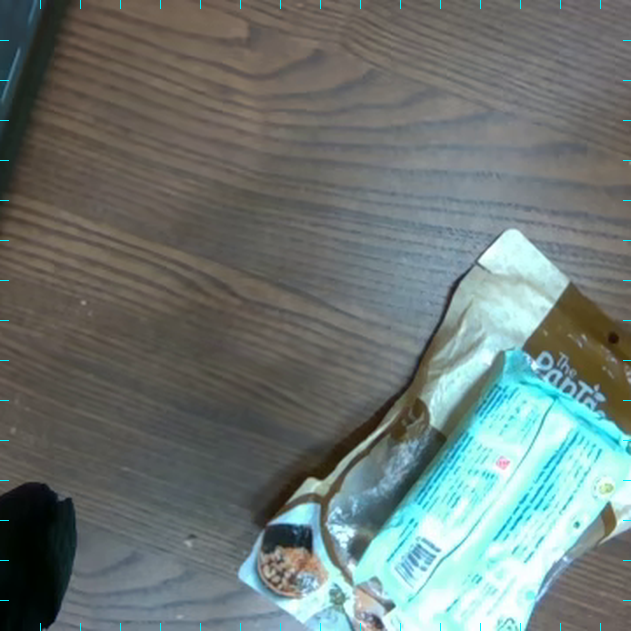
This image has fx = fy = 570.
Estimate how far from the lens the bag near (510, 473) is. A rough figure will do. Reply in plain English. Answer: The bag near (510, 473) sits about 253 mm away.
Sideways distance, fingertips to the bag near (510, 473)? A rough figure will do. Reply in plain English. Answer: Estimate: 78 mm right.
